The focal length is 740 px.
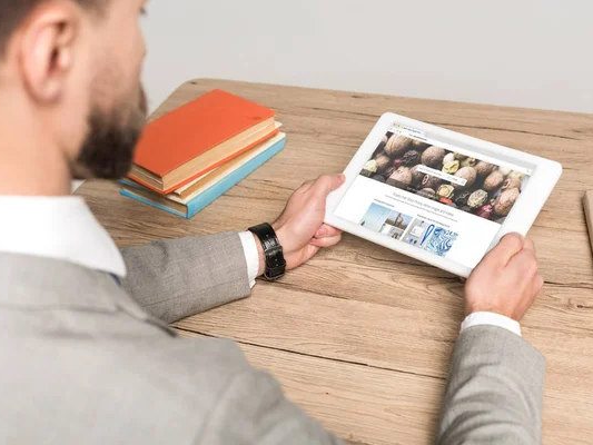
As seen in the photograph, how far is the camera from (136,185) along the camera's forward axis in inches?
56.6

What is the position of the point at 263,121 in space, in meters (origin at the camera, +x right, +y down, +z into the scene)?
(-0.07, -0.20, 1.51)

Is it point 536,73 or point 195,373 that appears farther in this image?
point 536,73

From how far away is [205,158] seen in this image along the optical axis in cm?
143

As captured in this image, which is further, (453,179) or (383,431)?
(453,179)

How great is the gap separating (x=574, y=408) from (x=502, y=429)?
0.16 m

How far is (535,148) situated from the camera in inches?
58.5

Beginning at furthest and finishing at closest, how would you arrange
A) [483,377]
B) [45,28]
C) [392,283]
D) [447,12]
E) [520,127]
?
[447,12] → [520,127] → [392,283] → [483,377] → [45,28]

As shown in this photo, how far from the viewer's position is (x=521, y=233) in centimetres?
120

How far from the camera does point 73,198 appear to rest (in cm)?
85

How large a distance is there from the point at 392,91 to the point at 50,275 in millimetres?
2651

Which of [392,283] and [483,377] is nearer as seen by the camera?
[483,377]

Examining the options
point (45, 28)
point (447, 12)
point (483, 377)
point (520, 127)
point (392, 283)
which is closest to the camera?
point (45, 28)

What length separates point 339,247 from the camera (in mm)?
1323

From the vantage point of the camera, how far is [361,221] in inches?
50.4

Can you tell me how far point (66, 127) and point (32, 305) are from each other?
20cm

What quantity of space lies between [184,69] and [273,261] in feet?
8.09

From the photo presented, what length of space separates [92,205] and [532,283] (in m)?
0.84

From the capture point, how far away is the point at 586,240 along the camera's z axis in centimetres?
128

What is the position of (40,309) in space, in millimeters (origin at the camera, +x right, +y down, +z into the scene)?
(-246, 84, 714)

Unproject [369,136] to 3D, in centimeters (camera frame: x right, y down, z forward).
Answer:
(14, -16, 138)

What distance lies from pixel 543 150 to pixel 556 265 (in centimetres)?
33

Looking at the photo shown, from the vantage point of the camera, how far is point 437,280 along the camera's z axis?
4.05 ft
